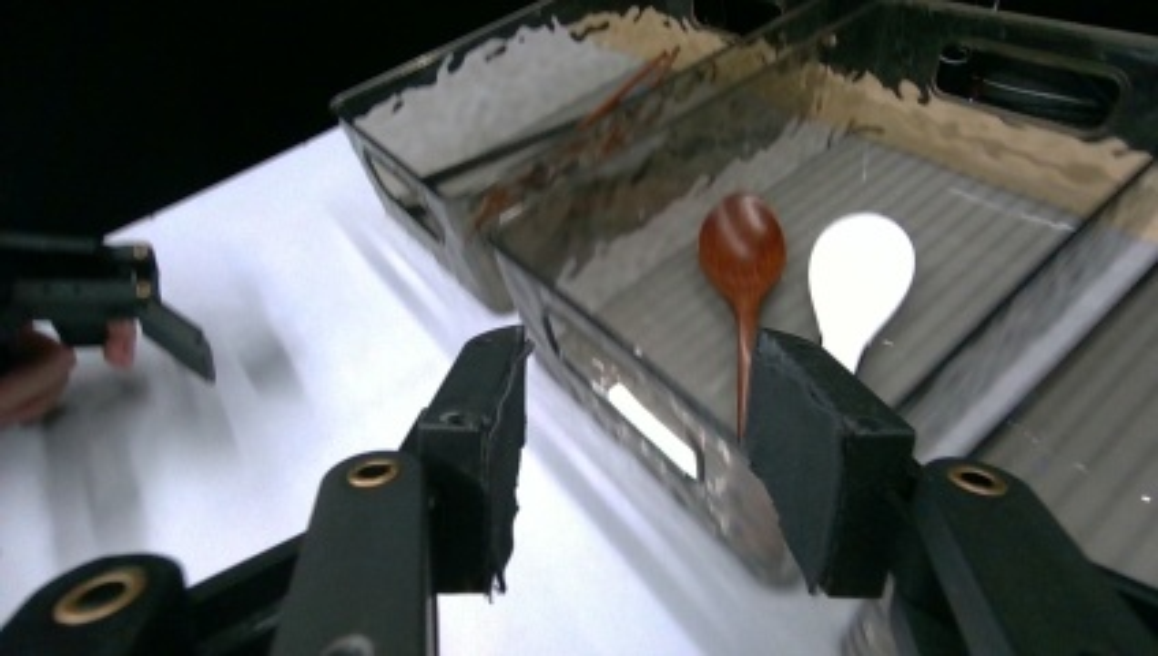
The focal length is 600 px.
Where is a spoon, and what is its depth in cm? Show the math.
Position in the image: (861, 266)
Opposite edges: (811, 253), (894, 311)
Size in the image = sqrt((894 - 811)**2 + (311 - 253)**2) = 101 px
Actual size ~ 4.3 cm
Depth = focal length * actual size / size in the image = 600 * 4.3 / 101 = 25.5 cm
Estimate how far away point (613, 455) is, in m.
0.24
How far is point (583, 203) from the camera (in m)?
0.26
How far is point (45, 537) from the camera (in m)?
0.27
